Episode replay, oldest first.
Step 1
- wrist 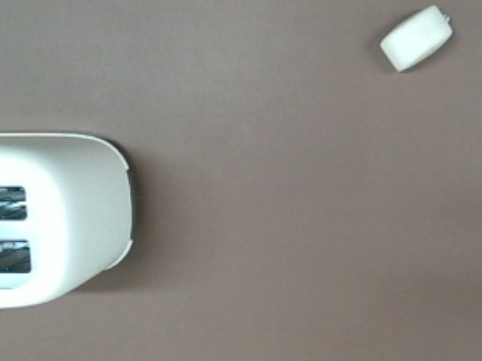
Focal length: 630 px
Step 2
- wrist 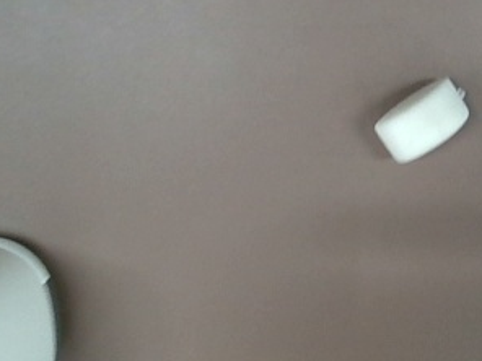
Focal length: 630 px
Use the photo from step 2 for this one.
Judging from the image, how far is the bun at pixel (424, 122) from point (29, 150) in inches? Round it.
11 inches

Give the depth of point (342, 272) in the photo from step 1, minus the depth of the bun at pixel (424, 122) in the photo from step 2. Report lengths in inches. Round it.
8 inches

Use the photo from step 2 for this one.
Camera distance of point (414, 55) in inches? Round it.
18 inches

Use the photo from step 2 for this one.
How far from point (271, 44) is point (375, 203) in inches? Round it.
6 inches

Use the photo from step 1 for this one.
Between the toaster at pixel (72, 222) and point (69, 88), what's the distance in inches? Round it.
7 inches

